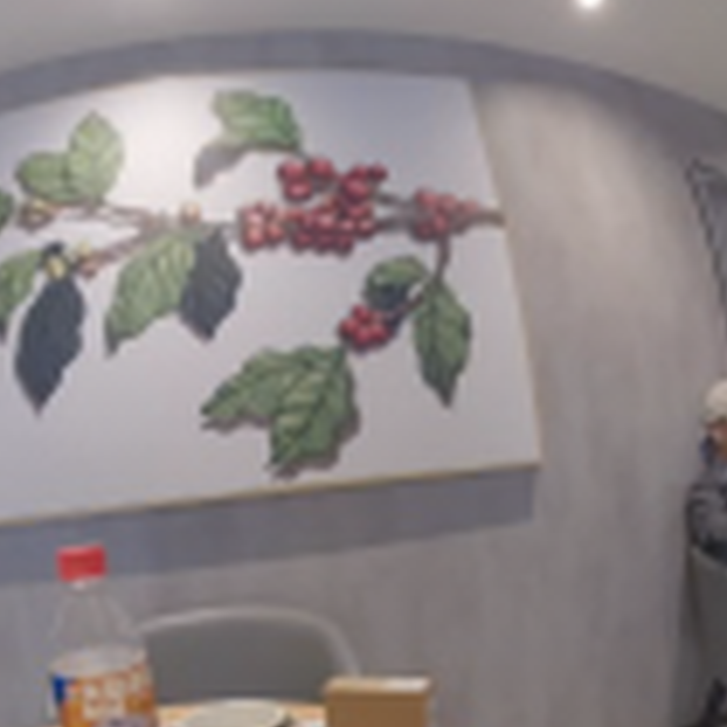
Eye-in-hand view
**Find the distance between the bottle and the camera. Roughly is fine.**
34 cm

**Give me the depth of point 432,197. Roughly is fine.**
169 cm

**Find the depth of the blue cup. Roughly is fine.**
There isn't a blue cup in this view.

